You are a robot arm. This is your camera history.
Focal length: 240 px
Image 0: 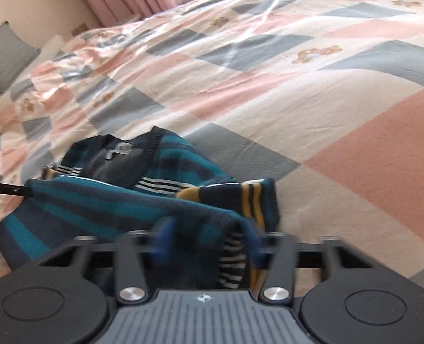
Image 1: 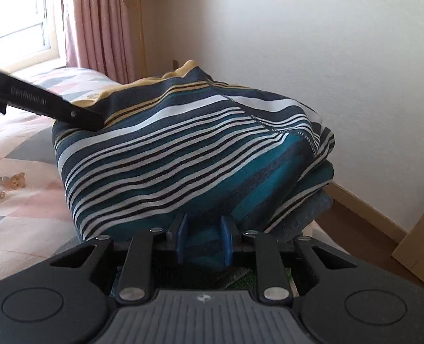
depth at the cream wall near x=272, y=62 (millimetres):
1104
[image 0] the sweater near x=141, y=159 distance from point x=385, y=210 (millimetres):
266
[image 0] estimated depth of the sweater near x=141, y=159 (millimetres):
296
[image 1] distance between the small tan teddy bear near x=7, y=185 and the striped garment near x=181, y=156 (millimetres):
324
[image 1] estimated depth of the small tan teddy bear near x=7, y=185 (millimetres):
285
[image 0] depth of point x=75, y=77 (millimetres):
784
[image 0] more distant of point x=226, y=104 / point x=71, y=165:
point x=71, y=165
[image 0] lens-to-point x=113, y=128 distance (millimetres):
428
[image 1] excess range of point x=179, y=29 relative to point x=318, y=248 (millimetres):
1450
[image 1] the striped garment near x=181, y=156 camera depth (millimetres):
175
